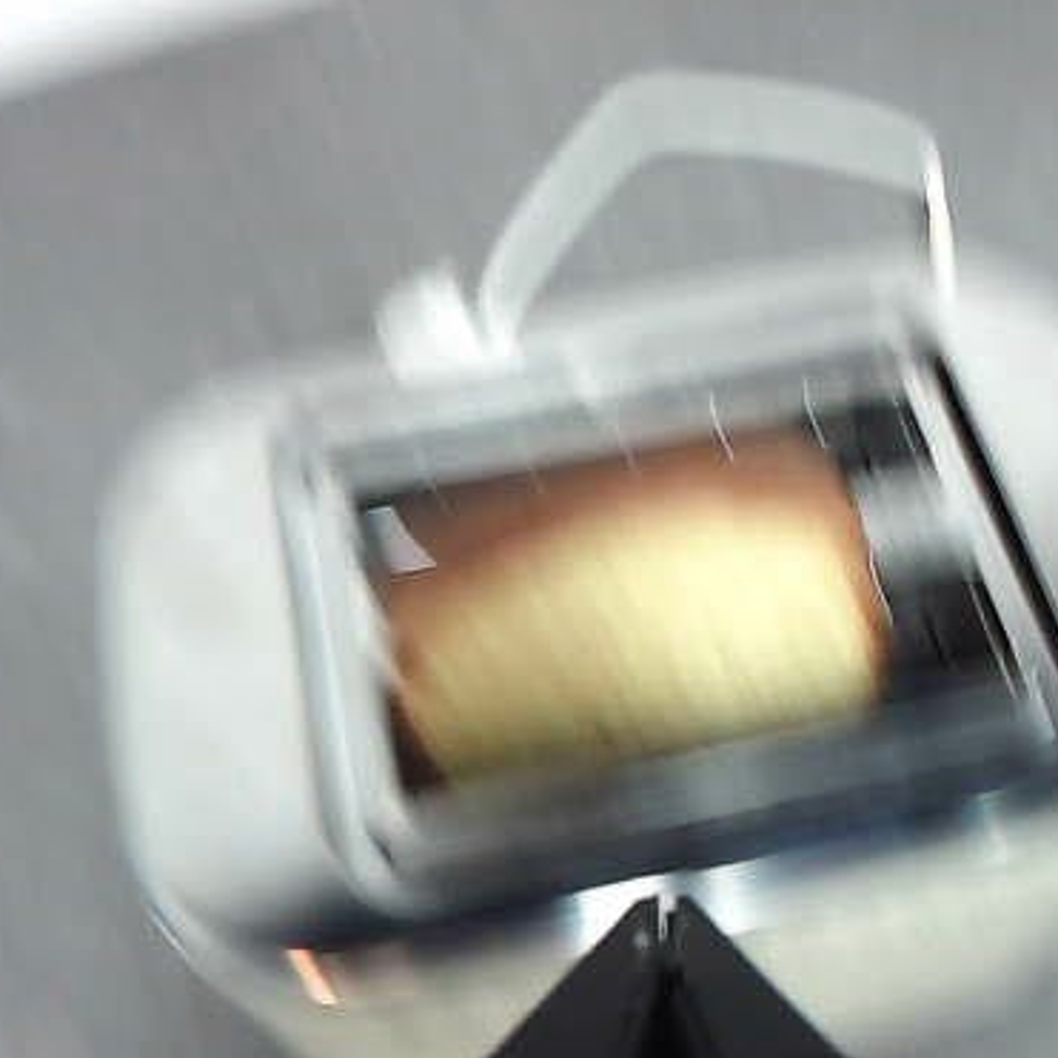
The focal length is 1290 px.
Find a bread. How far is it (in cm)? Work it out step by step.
Pixel: (663, 597)
Endpoints: (393, 652), (869, 558)
Size in pixels = sqrt((869 - 393)^2 + (652 - 558)^2) = 485 px
Real size ≈ 11.1 cm
Depth = focal length * real size / size in pixels = 1290 * 11.1 / 485 = 29.5 cm
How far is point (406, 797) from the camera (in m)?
0.268
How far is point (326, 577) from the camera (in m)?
0.294
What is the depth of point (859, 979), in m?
0.337
